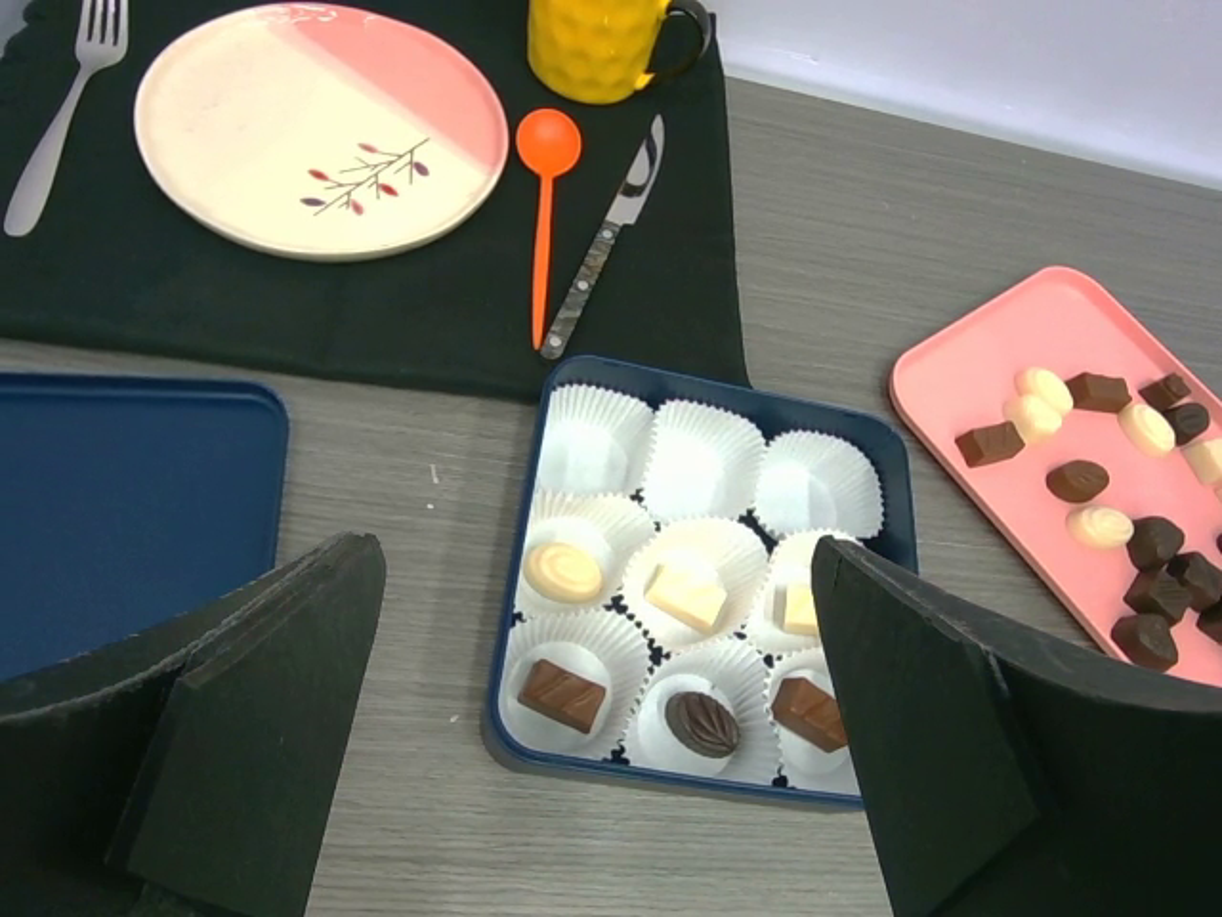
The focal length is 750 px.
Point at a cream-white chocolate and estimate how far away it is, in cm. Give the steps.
Pixel: (1142, 425)
Edges: (1126, 407), (1169, 450)
Apparent span = √((1169 - 1126)² + (450 - 407)²) = 61 px
Physical span ≈ 3.6 cm
Depth = focal length · physical span / apparent span = 750 · 3.6 / 61 = 44.3 cm
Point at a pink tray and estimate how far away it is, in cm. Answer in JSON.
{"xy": [1058, 323], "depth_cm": 51.4}
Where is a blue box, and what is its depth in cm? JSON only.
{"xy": [778, 415], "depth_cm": 38.5}
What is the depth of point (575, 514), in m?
0.368
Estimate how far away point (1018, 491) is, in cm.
44.1
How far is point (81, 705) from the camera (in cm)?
6.5
